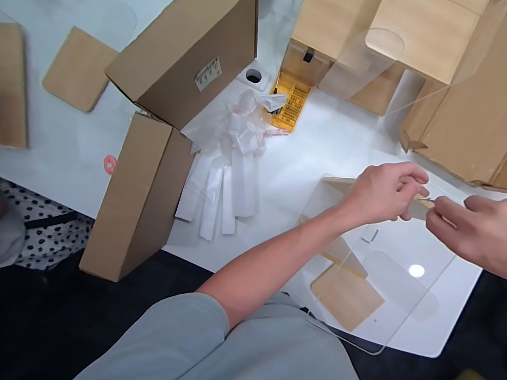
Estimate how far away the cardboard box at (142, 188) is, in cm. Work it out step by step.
Opposite edges: (170, 125), (113, 280)
Physical size ≈ 41.8 cm
Size in the image = √((170 − 113)² + (280 − 125)²) = 165 px
Focal length ≈ 230 px
Depth = focal length × physical size ÷ size in the image = 230 × 41.8 ÷ 165 = 58.3 cm
